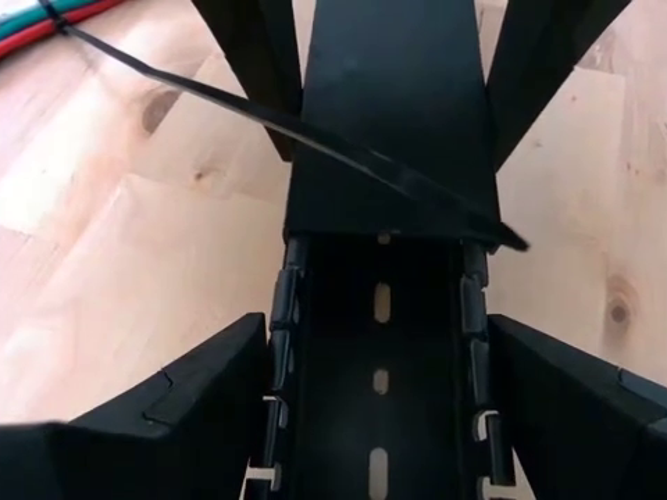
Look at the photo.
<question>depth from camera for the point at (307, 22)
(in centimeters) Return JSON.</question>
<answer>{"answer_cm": 21.2}</answer>
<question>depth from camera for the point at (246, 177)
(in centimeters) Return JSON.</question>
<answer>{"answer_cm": 17.0}</answer>
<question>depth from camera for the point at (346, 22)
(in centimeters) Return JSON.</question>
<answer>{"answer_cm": 12.5}</answer>
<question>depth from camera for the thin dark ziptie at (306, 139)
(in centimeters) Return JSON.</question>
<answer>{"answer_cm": 10.5}</answer>
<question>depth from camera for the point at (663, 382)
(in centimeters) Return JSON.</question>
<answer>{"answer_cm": 12.9}</answer>
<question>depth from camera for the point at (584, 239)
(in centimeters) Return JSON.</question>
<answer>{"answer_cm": 15.2}</answer>
